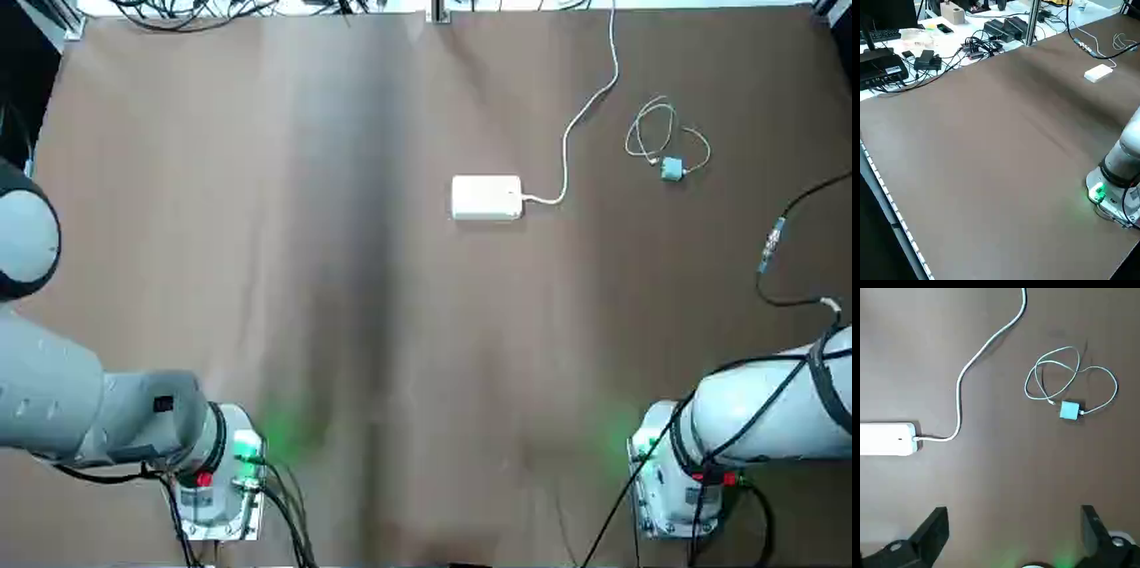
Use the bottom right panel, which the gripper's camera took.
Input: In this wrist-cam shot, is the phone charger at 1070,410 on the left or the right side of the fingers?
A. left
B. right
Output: B
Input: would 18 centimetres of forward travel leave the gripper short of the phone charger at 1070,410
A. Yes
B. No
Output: A
